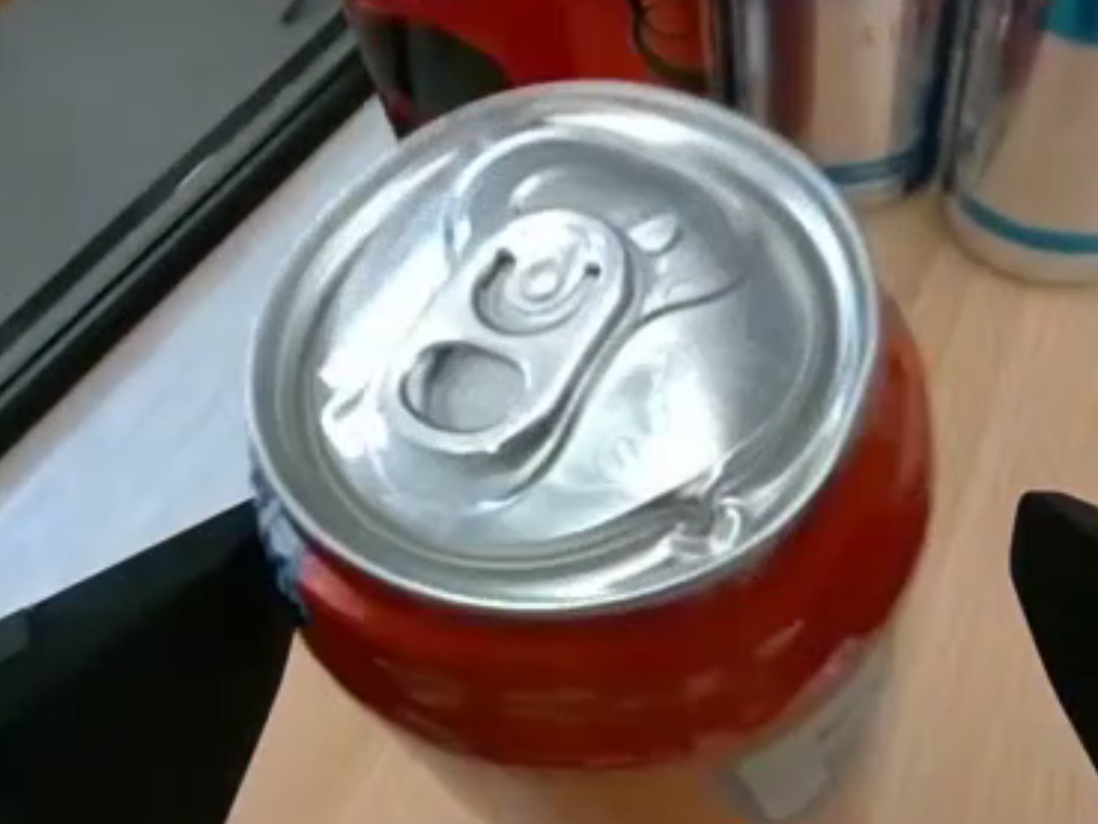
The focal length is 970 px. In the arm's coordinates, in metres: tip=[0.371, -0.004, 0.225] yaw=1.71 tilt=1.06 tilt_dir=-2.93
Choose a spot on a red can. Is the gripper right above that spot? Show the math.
Red can: at (586, 461)
Where the gripper would land: (653, 530)
Offset right in the image: about -0.003 m
Offset up in the image: about -0.015 m (measured parallel to the ground, though from here the point appears above the landing spot)
Image right, in the arm's axes = (cos(yaw), sin(yaw)) = (cos(1.71), sin(1.71)) = (-0.139, 0.990)
Image up, in the arm's axes = (-sin(yaw), cos(yaw)) = (-0.990, -0.139)
Move = offset right * image right + offset up * image up = -0.003 * (-0.139, 0.990) + (-0.015) * (-0.990, -0.139) = (0.015, -0.001) m
Target = tip + move = (0.371, -0.004) + (0.015, -0.001) = (0.386, -0.005) m
Length of the move = sqrt(0.015^2 + (-0.001)^2) = 0.015 m
Lined up (within 0.02 m)? 0.015 < 0.02, so yes
